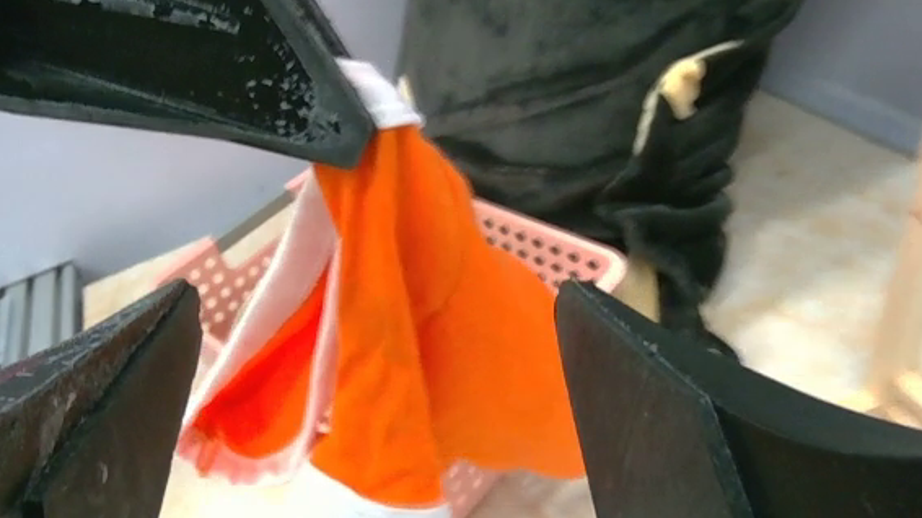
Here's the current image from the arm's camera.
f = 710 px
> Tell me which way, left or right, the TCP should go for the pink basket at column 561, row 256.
Right
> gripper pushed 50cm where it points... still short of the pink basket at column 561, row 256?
No
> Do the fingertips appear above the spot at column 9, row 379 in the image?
Yes
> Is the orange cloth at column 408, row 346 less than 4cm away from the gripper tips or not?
Yes
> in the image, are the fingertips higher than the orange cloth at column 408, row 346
Yes
